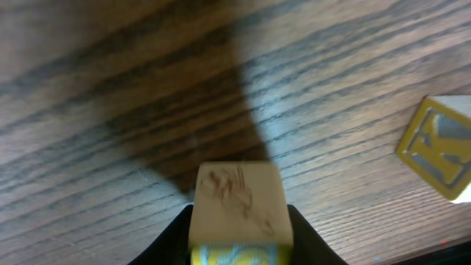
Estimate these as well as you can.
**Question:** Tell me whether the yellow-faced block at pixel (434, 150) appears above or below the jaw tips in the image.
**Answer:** above

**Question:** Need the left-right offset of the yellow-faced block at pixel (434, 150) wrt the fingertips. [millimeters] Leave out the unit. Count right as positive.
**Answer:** +77

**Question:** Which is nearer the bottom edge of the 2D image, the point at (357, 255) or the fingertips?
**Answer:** the point at (357, 255)

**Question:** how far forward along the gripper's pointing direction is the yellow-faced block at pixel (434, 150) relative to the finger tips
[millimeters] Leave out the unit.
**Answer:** 8

